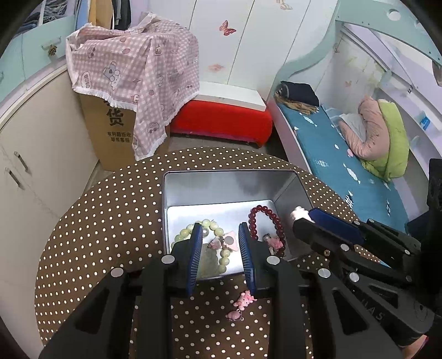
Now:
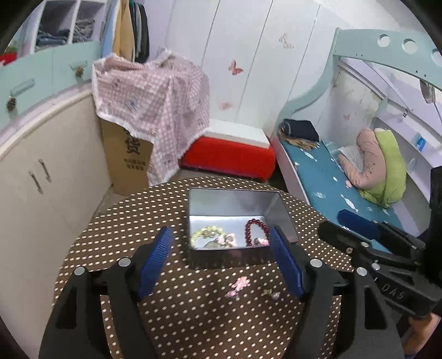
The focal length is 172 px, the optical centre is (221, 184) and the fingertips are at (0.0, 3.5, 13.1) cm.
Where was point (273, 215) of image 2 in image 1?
[286, 200]
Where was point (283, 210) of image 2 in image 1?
[302, 194]
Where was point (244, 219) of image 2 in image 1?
[247, 207]
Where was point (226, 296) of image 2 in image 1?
[228, 317]
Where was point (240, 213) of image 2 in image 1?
[240, 198]
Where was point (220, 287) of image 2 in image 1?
[219, 306]
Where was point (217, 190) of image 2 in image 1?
[205, 173]
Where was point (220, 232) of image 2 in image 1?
[215, 229]
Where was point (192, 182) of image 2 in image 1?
[176, 157]
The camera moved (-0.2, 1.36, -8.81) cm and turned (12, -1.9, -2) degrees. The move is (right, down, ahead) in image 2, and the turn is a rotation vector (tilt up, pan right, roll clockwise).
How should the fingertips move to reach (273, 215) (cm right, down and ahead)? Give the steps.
Match in image 1: (286, 200)
Lens distortion: small
Corrected for the turn = (286, 200) rotated by (-12, 1.9, 2) degrees = (294, 241)
Shift in y = 241 − 215 = 26 px
Pixels from centre = 241 − 184 = 57 px
Depth = (focal length × move down − pixels from centre × move ahead) / shift = (172 × 1.36 − 57 × (-8.81)) / 26 = (233.92 − (-502.17)) / 26 = 736.09 / 26 = 28.3 cm
Right of the camera ≈ 9.0 cm
Down from the camera ≈ 5.3 cm
From the fingertips = (right, down, depth) − fingertips = (9.0, 5.3, 28.3) − (0.0, 3.5, 13.1) = (9.0, 1.8, 15.2) cm
Is that point where the fingertips would close? no
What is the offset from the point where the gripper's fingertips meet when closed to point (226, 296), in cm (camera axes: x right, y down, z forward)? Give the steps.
Match in image 1: (228, 317)
Lens distortion: too large to triangulate
Estimated depth ≈ 19.4 cm
Right of the camera ≈ 0.7 cm
Down from the camera ≈ 14.9 cm
From the fingertips = (right, down, depth) − fingertips = (0.7, 14.9, 19.4) − (0.0, 3.5, 13.1) = (0.7, 11.4, 6.3) cm
Is that point where the fingertips would close? no
